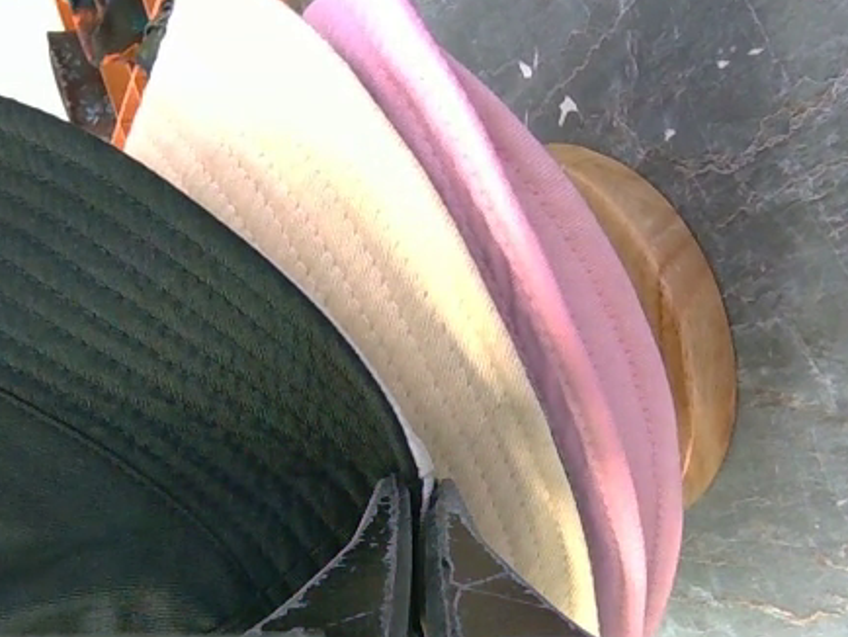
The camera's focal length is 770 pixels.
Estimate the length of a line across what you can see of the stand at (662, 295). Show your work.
Real size ≈ 10.6 cm
Edges: (610, 158), (724, 455)
Apparent size = √((724 - 610)² + (455 - 158)²) = 318 px
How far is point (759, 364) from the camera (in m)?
0.235
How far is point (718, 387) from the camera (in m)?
0.237
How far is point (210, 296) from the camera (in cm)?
14.8
